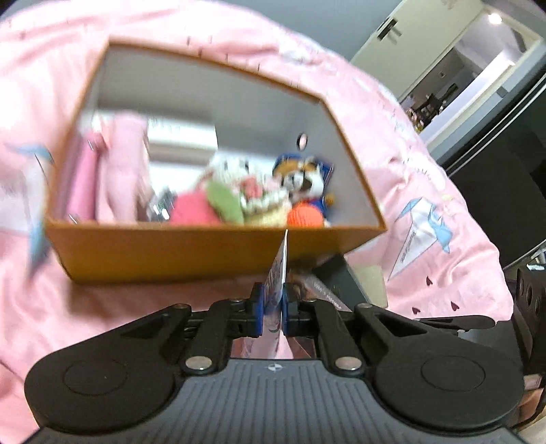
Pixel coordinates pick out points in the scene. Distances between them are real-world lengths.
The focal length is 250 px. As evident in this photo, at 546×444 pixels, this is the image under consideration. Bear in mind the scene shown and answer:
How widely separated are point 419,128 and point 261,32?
3.836 m

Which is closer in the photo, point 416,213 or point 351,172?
point 351,172

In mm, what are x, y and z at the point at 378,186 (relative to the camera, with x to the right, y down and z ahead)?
(155, -61, 355)

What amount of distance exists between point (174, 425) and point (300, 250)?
0.199 meters

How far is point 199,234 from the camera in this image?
0.150 metres

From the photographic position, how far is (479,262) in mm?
303

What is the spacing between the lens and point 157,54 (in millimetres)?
205

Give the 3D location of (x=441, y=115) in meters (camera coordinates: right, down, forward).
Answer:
(2.306, -1.543, 2.705)

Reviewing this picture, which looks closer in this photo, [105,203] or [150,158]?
[105,203]

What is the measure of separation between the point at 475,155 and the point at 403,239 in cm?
196.8

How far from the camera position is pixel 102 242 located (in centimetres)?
12.3

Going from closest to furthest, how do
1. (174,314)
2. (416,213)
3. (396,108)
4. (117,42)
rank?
1. (174,314)
2. (117,42)
3. (416,213)
4. (396,108)

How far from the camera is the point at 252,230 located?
166 millimetres

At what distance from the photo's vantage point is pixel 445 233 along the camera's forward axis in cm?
32.7

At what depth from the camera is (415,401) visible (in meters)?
0.041

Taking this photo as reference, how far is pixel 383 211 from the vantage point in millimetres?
353

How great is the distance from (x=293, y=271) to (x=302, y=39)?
3.903ft

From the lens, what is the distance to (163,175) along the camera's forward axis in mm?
266

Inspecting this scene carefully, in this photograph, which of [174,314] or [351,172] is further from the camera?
[351,172]

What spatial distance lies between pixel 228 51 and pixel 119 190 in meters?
0.494

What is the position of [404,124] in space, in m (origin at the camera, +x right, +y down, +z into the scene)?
(0.603, -0.479, 1.005)

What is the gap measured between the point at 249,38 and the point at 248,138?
393mm

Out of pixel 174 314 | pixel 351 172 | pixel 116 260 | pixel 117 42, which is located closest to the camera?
pixel 174 314
